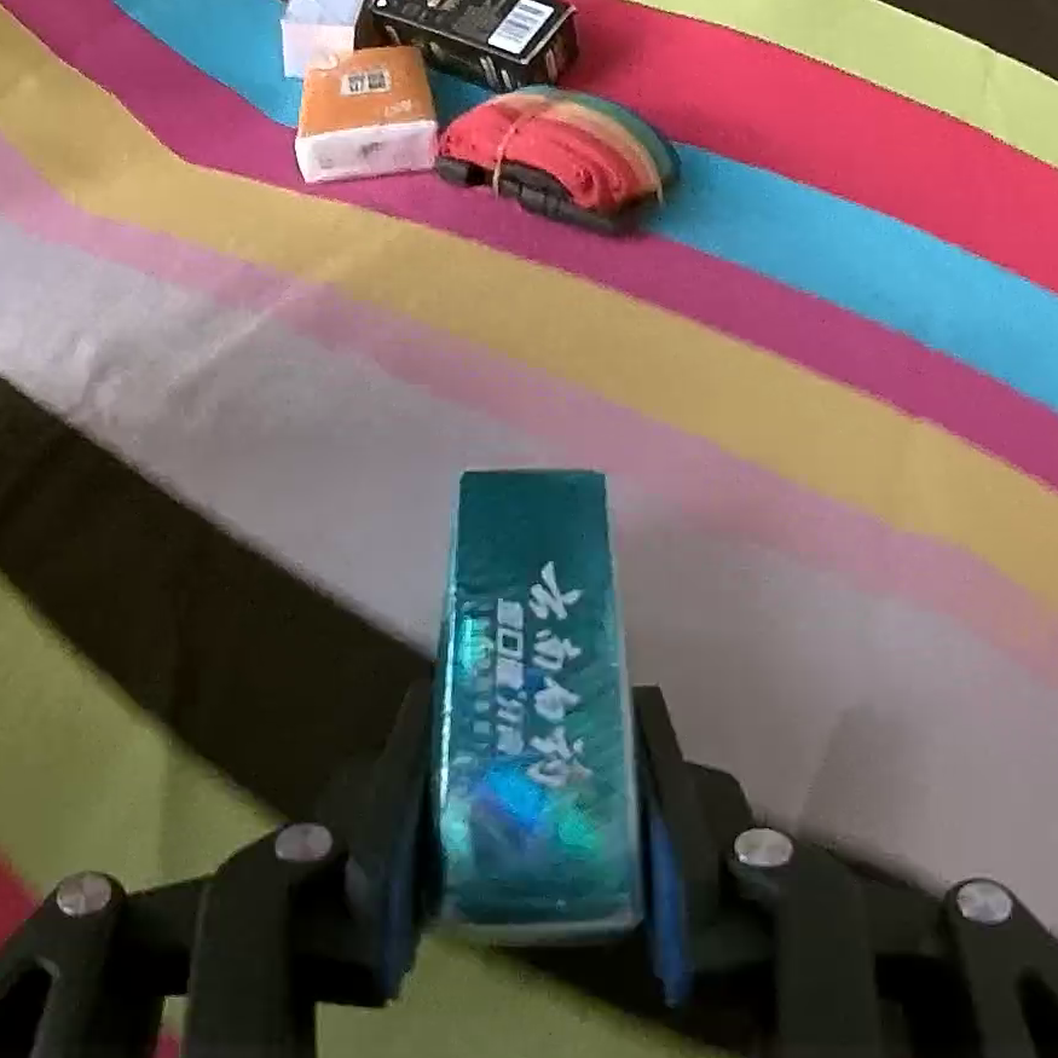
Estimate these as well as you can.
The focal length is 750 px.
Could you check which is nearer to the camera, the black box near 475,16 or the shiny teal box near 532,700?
the shiny teal box
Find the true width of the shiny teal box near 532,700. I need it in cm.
3 centimeters
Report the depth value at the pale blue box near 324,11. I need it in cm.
27 centimeters
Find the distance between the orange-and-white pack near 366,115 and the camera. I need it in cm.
26 centimeters
